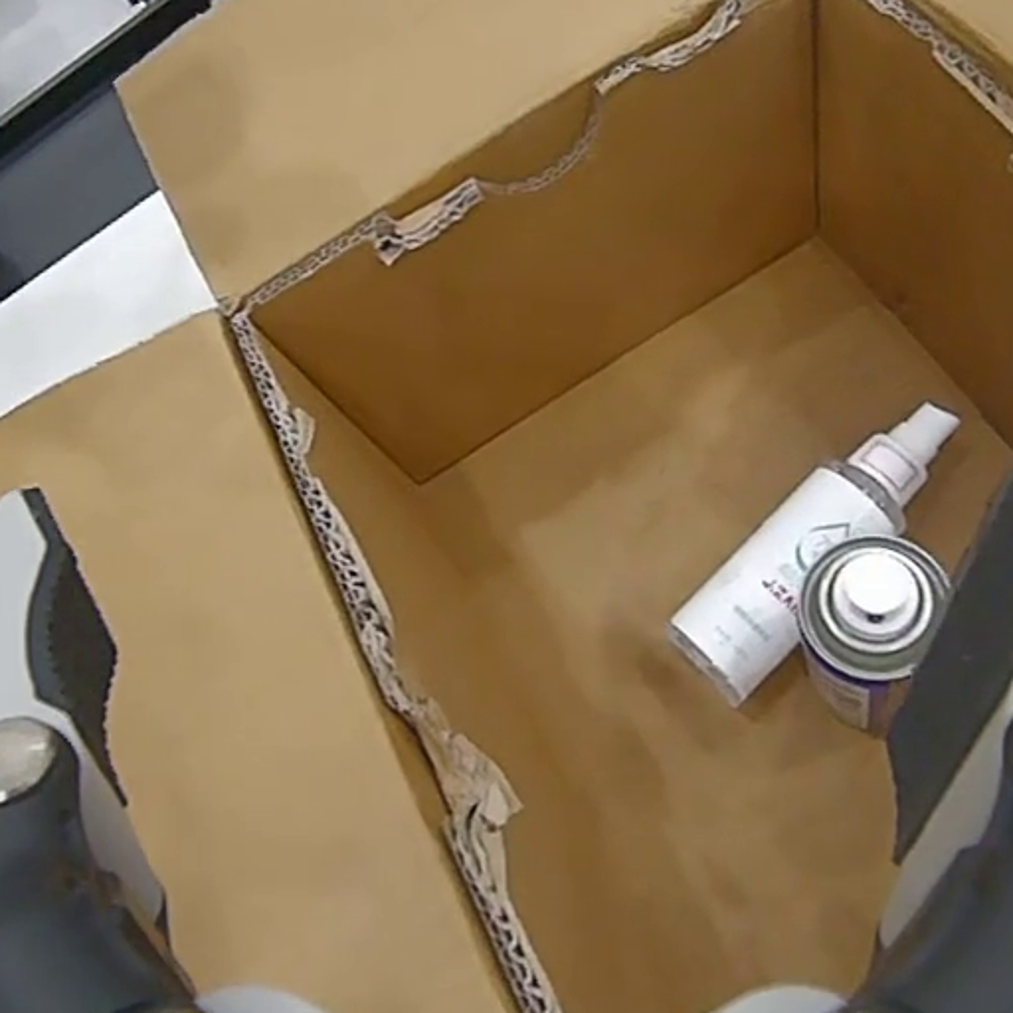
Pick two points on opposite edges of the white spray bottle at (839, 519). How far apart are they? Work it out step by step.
Real size ~ 13.4 cm
Opposite edges: (699, 668), (944, 409)
Size in pixels = sqrt((944 - 699)**2 + (668 - 409)**2) = 357 px
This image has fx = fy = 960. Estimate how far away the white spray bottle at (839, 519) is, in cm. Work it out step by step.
Distance from the camera = focal length * real size / size in pixels = 960 * 13.4 / 357 = 36.0 cm
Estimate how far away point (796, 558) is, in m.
0.333
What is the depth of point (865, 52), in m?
0.313
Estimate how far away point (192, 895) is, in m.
0.217
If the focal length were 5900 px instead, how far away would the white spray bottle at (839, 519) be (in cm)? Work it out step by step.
Distance from the camera = focal length * real size / size in pixels = 5900 * 13.4 / 357 = 221.5 cm
